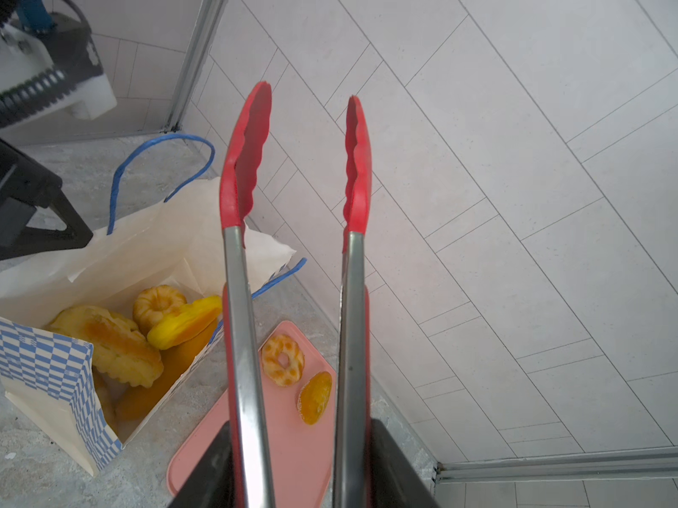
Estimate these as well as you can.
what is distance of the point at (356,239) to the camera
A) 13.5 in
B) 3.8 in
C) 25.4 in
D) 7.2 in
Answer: B)
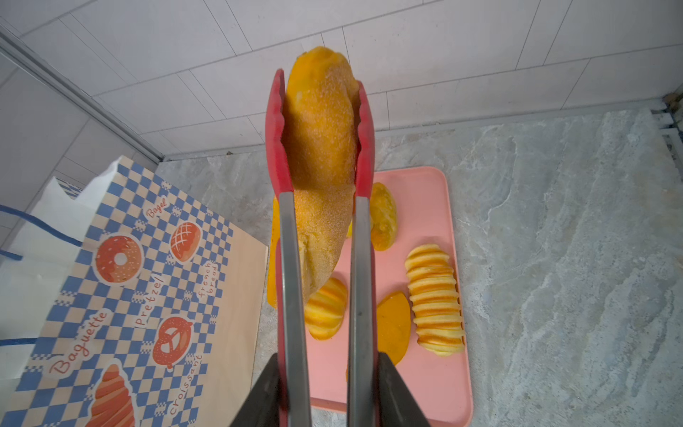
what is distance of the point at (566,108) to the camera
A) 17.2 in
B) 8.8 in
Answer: A)
